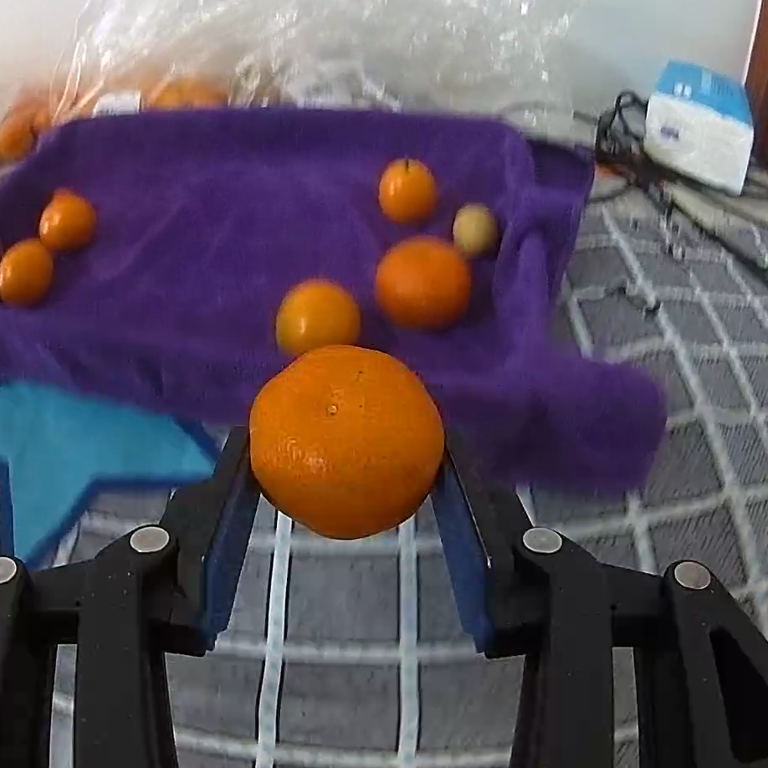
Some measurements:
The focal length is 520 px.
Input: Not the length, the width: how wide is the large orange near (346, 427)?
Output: about 4.1 cm
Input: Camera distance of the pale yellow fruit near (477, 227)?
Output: about 24.5 cm
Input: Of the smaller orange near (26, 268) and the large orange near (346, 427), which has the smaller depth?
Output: the large orange
